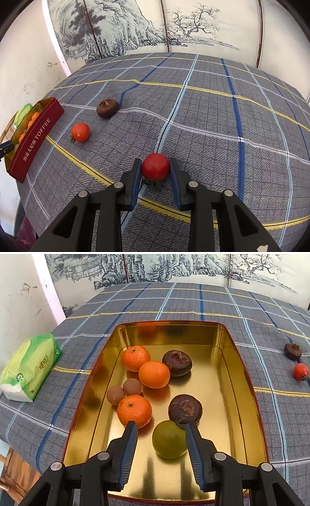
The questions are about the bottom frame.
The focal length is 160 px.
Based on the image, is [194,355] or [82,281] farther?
[82,281]

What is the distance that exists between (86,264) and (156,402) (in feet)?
2.81

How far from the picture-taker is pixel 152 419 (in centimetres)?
18.9

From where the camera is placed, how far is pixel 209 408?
7.53 inches

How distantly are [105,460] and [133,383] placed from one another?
0.438 feet

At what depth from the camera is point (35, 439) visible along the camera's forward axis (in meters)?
0.17

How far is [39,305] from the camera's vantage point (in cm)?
74.3

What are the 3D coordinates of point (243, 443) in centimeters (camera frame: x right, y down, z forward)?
(10.1, 7.2, 15.2)

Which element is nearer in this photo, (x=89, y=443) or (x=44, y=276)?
(x=89, y=443)

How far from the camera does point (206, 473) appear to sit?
66 mm

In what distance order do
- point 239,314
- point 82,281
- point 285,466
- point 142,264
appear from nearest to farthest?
1. point 285,466
2. point 239,314
3. point 142,264
4. point 82,281

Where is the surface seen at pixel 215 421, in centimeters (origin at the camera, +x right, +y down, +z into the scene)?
(7.3, 4.9, 17.8)

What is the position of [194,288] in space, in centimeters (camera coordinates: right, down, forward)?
(14.1, -33.4, 50.7)

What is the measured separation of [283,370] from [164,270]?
2.242 ft

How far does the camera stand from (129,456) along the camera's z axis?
87 millimetres

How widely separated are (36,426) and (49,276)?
3.196 feet

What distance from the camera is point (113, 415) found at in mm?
195

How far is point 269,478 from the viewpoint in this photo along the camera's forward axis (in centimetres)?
5.1

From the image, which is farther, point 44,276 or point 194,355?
point 44,276

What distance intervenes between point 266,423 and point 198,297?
420mm

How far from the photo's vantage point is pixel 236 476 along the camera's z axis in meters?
0.06

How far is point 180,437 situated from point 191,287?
57.2cm

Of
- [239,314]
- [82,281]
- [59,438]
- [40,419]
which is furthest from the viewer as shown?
[82,281]
